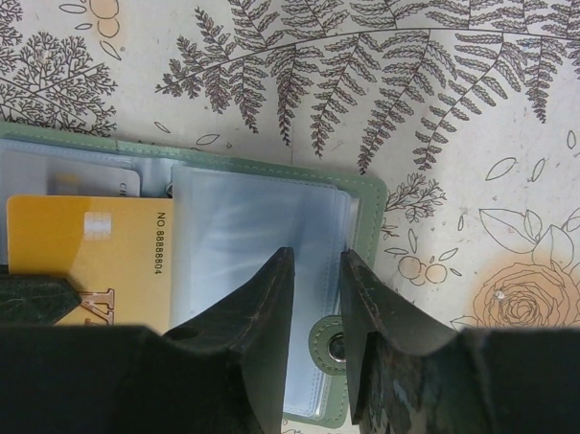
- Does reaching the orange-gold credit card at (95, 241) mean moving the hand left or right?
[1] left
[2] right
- [1]
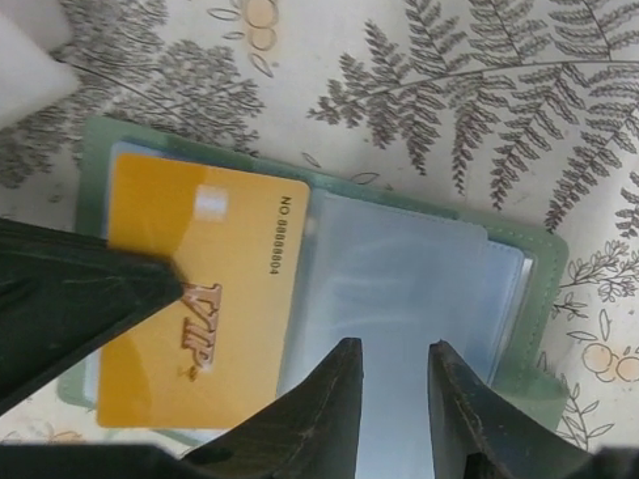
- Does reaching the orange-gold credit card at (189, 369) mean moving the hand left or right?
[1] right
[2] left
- [2]
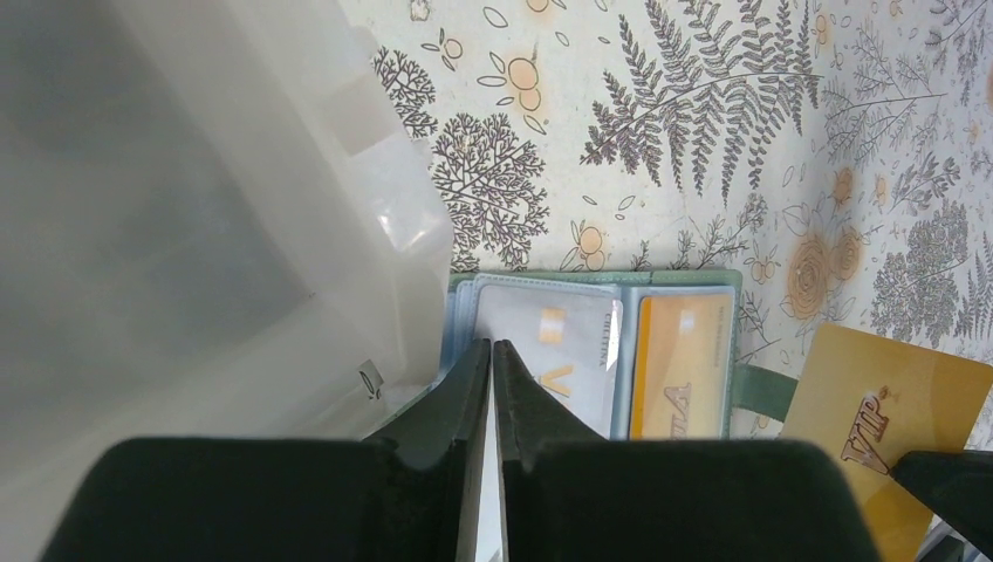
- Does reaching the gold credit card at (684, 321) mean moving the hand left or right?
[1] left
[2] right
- [2]
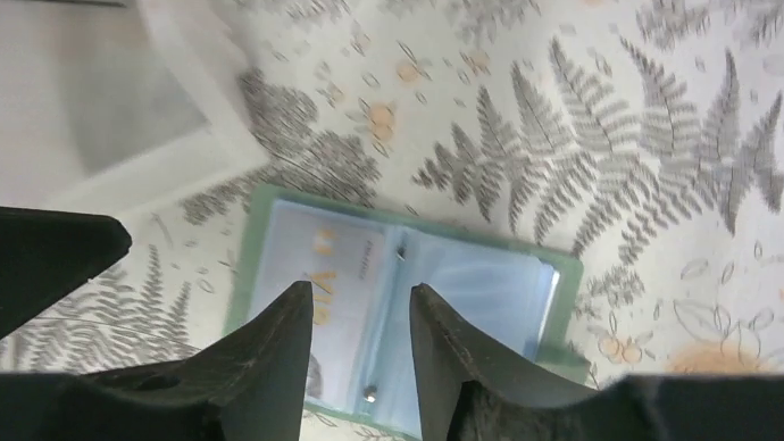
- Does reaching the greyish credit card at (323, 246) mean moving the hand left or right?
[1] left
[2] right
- [1]
